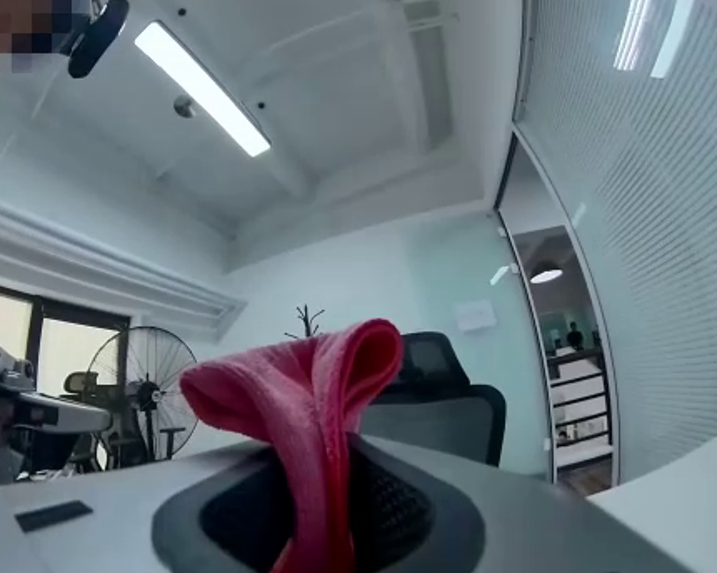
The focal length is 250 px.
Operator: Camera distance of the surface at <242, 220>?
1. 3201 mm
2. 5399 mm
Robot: 1
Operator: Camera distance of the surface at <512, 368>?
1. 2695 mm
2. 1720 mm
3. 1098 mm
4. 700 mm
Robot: 2
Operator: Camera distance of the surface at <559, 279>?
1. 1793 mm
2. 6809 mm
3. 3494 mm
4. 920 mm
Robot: 1
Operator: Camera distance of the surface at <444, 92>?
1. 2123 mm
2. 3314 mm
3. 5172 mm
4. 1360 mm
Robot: 1
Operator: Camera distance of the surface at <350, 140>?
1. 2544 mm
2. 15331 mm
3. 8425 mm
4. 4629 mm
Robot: 1
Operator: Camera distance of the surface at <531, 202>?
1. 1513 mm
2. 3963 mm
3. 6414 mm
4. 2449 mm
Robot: 1
